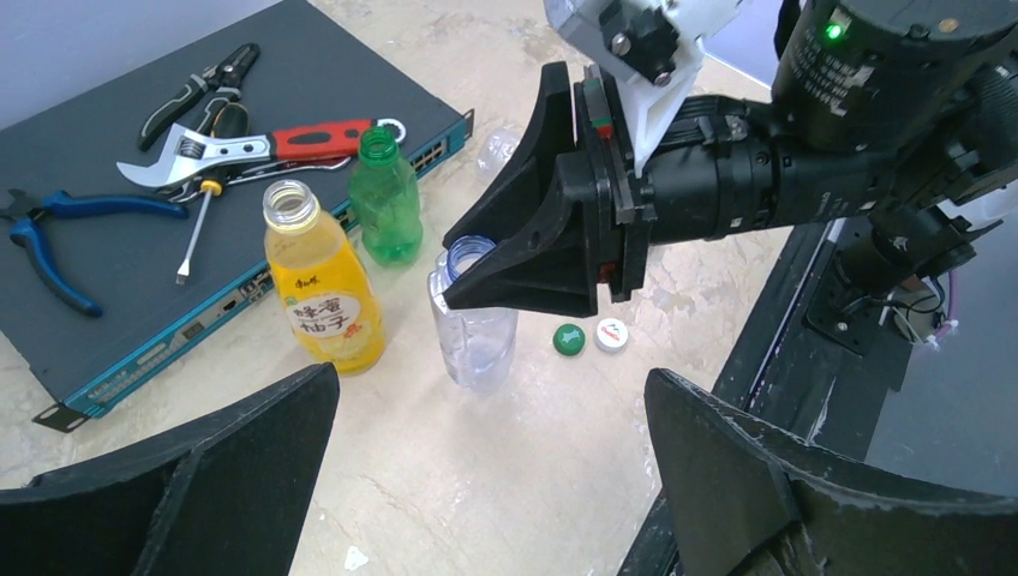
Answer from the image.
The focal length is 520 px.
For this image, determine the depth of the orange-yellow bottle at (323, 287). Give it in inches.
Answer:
Maybe 13.8 in.
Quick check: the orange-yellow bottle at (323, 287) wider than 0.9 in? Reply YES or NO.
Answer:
YES
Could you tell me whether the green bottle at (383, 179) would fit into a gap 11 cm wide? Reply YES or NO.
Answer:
YES
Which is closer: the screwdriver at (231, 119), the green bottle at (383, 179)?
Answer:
It's the green bottle.
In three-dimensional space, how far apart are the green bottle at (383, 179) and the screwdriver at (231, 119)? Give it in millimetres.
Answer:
About 205 mm apart.
